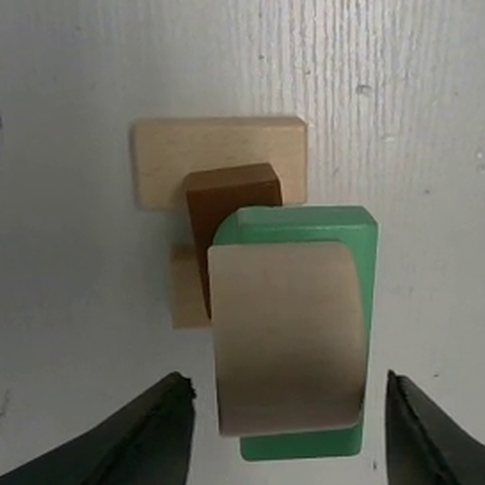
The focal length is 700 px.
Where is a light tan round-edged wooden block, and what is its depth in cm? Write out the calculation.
Location: (290, 338)
Edges: (283, 243), (295, 431)
Size in pixels = sqrt((295 - 283)^2 + (431 - 243)^2) = 188 px
Physical size ≈ 3.9 cm
Depth = focal length * physical size / size in pixels = 700 * 3.9 / 188 = 14.5 cm
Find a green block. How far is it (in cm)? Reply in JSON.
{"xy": [349, 226], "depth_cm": 14.5}
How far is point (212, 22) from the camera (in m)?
0.24
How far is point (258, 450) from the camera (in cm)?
16.0
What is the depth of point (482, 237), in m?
0.28
